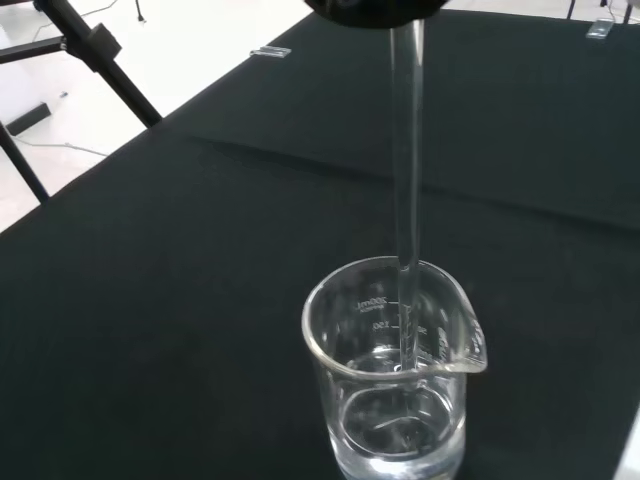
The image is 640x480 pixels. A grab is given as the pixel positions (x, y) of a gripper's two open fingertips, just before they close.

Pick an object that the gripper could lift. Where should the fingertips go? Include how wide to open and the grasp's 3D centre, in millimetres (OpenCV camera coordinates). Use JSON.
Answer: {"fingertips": [[383, 255], [442, 247]], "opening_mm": 24, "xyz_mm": [37, 4, 252]}

